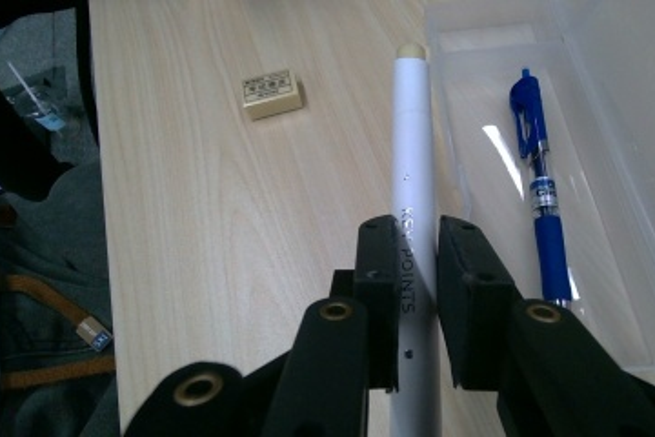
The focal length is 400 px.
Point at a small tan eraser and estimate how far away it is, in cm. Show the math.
Location: (270, 90)
Endpoints: (245, 100), (298, 87)
Size in the image = √((298 − 245)² + (100 − 87)²) = 55 px
True size ≈ 3.1 cm
Distance from the camera = focal length × true size ÷ size in the image = 400 × 3.1 ÷ 55 = 22.5 cm
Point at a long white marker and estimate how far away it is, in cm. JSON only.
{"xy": [415, 403], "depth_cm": 7.7}
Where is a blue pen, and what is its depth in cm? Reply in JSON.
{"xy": [524, 91], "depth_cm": 21.2}
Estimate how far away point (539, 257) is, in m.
0.176
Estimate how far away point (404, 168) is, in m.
0.094
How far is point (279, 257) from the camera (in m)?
0.194
